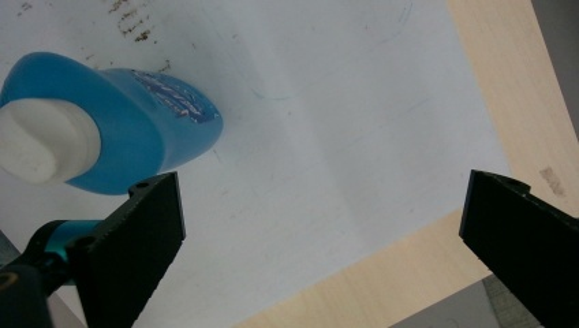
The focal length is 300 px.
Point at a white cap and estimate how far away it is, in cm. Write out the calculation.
Pixel: (49, 130)
Opposite edges: (50, 100), (50, 182)
Size in pixels = 182 − 100 = 82 px
True size ≈ 3.0 cm
Distance from the camera = focal length × true size ÷ size in pixels = 300 × 3.0 ÷ 82 = 11.0 cm
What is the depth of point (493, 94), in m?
0.322
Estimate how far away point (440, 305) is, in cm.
37.3
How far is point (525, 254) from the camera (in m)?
0.076
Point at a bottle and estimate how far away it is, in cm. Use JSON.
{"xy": [101, 127], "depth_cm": 12.4}
